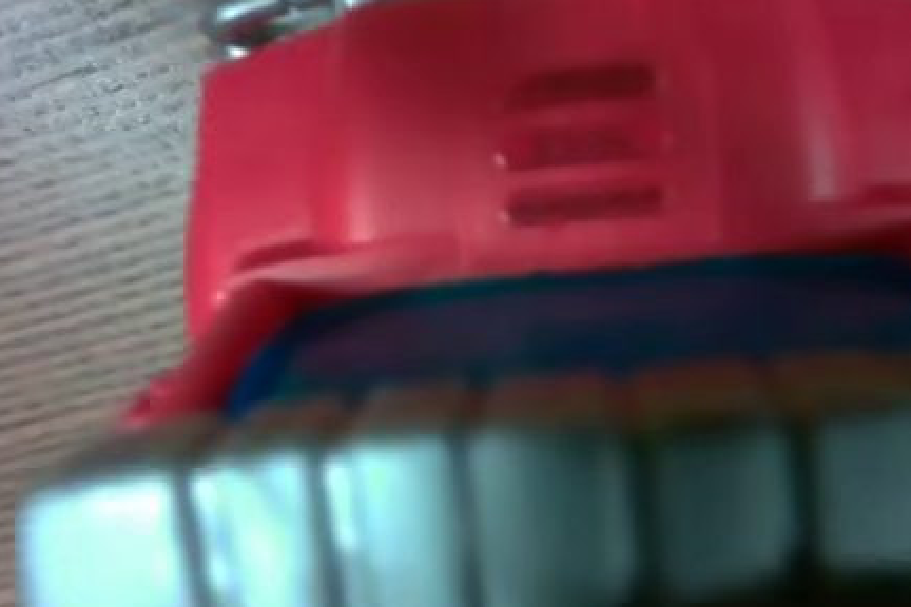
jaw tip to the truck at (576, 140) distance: 6.8 centimetres
